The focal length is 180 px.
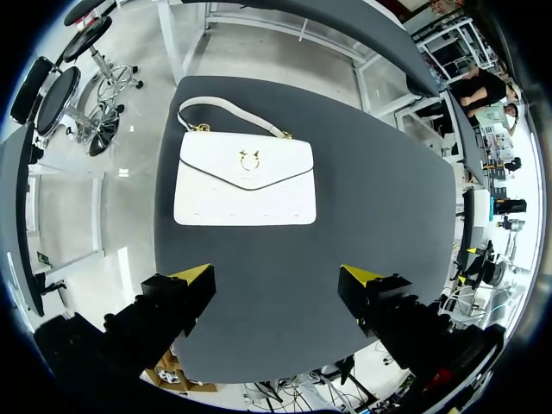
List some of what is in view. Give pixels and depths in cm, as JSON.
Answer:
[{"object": "bag", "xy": [245, 180], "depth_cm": 23.0}, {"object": "dark table", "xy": [379, 224], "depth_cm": 38.9}]

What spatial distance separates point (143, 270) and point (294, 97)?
1.195 meters

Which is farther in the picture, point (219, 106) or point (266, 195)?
point (219, 106)

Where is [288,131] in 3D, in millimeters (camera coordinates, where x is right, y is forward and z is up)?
(24, 323, 138)

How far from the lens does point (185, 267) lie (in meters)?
0.267

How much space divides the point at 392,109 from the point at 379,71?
33.34 inches

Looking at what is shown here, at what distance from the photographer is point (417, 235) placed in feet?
1.477

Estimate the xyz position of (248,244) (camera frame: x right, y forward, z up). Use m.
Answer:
(-0.045, 0.300, -0.066)

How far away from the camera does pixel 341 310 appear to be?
35.9 cm

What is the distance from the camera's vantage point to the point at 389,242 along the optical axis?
0.402 metres

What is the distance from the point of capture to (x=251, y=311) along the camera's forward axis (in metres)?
0.299

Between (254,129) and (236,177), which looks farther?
(254,129)

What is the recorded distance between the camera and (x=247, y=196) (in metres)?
0.239

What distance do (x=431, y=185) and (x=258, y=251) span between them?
0.651 metres

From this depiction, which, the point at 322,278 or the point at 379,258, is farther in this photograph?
the point at 379,258

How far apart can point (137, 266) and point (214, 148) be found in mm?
1108

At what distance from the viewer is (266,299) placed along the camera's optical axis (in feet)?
1.009

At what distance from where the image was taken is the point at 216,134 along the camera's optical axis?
0.235 metres
